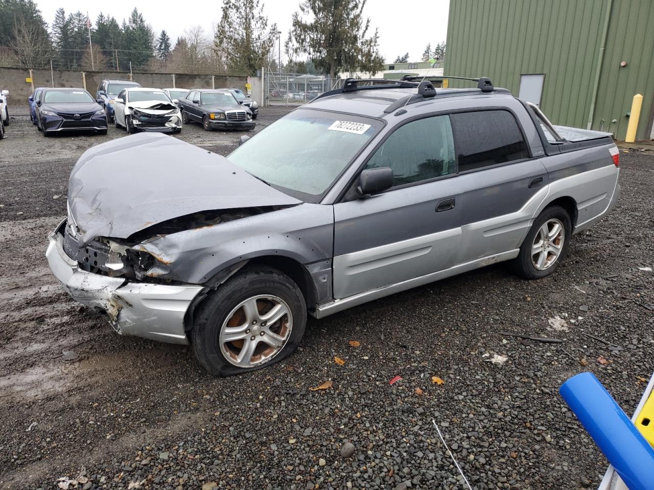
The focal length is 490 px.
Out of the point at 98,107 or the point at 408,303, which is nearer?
the point at 408,303

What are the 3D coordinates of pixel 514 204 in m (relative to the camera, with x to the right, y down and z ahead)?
(1.63, -0.35, 4.23)

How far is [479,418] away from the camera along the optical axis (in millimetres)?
2867

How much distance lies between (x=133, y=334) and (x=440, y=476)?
1.94 meters

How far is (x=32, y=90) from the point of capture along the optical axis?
31859 mm

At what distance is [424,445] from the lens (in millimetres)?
2656

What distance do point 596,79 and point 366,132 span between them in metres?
15.1

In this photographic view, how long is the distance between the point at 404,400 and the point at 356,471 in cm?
67

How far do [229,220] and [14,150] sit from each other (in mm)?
12290

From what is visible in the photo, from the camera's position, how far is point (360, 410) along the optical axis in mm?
2932

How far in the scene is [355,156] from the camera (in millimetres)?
3514

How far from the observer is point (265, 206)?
126 inches

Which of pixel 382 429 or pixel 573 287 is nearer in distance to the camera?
pixel 382 429

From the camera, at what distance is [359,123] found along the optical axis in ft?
12.4

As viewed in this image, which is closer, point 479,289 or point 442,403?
point 442,403

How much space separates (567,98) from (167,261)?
17.2 meters

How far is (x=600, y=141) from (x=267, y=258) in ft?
12.5

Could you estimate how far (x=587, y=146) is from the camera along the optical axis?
4.84 metres

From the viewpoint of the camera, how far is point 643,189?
8688 mm

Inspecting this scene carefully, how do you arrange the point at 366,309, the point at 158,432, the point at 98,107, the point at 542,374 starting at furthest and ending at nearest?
the point at 98,107
the point at 366,309
the point at 542,374
the point at 158,432

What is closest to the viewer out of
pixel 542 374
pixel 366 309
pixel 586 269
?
pixel 542 374

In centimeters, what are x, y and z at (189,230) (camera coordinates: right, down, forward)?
(-83, -9, 294)

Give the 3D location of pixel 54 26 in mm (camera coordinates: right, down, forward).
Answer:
(-38591, -30924, 68875)
